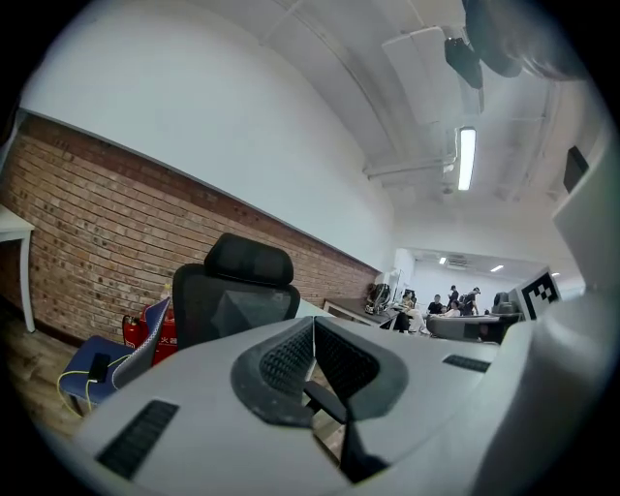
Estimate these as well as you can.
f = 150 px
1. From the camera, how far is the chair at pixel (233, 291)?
49.2 cm
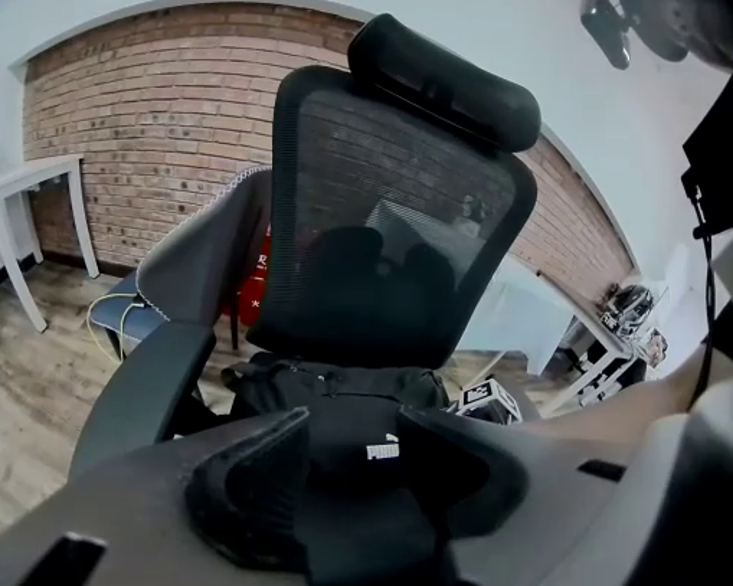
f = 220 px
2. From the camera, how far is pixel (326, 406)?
34.3 cm
